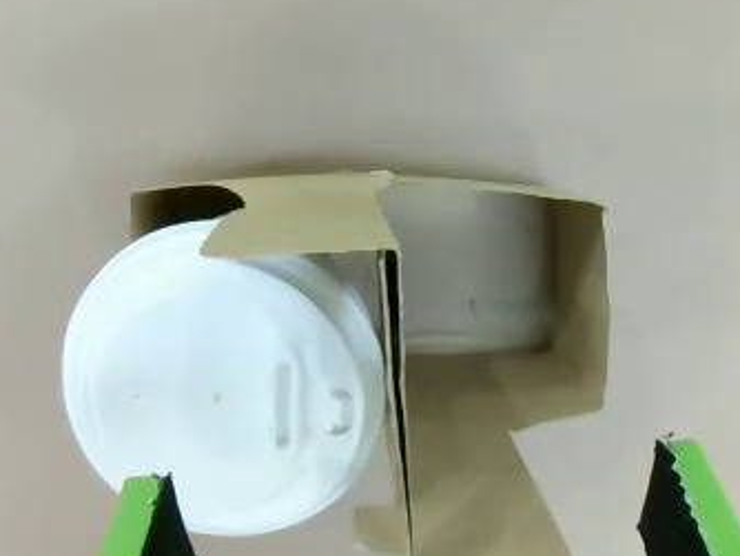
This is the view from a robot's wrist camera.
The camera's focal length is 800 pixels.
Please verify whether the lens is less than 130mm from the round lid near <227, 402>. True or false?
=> false
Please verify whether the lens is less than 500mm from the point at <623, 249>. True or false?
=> true
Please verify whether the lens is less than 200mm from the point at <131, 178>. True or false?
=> false
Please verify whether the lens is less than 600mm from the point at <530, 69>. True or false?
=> true
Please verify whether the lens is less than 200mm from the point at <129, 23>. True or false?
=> false
